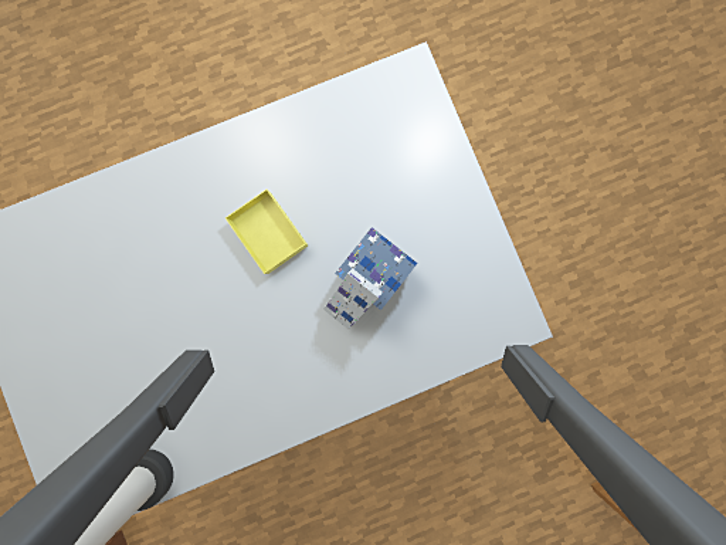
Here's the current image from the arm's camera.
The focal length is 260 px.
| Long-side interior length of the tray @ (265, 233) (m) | 0.114 m |
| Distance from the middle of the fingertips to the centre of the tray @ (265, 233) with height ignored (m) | 0.198 m |
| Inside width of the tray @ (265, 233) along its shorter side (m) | 0.084 m |
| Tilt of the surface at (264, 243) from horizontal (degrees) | 0° |
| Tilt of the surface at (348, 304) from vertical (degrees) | 43° |
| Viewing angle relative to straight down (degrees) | 2° |
